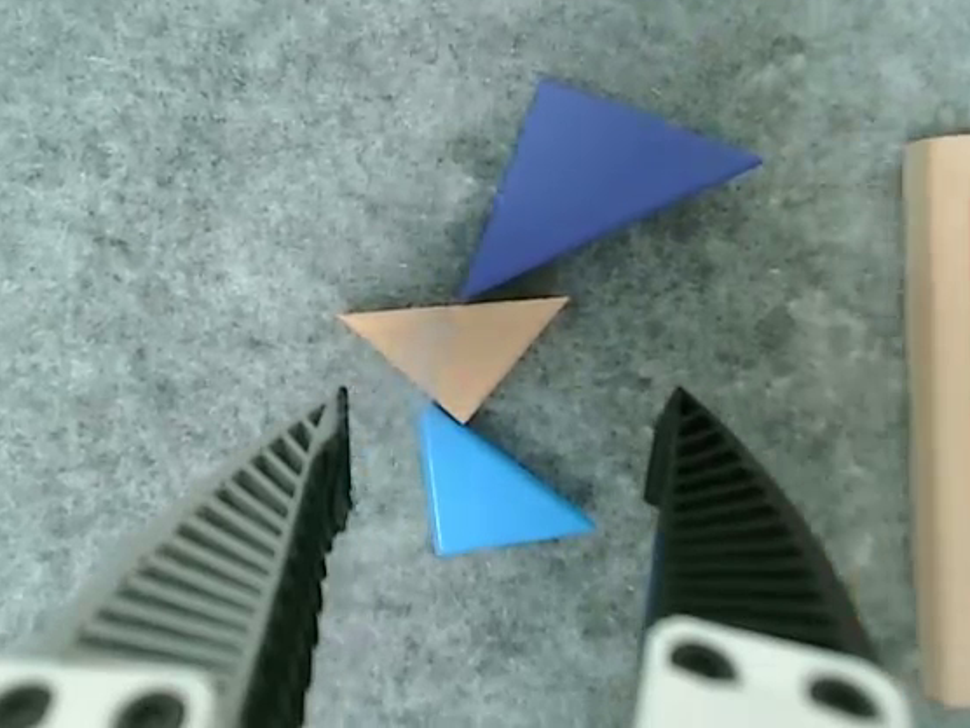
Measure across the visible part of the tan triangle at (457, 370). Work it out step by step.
Actual size ~ 2.4 cm
Edges: (453, 305), (461, 420)
Apparent size = sqrt((461 - 453)**2 + (420 - 305)**2) = 115 px
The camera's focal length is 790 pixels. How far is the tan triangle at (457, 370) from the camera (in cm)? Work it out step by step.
Distance from the camera = focal length * actual size / apparent size = 790 * 2.4 / 115 = 16.5 cm
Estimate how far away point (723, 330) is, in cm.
16.7
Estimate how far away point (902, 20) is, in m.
0.17
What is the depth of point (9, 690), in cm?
7.1
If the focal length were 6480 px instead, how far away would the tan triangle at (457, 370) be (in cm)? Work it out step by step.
Distance from the camera = focal length * actual size / apparent size = 6480 * 2.4 / 115 = 135.2 cm
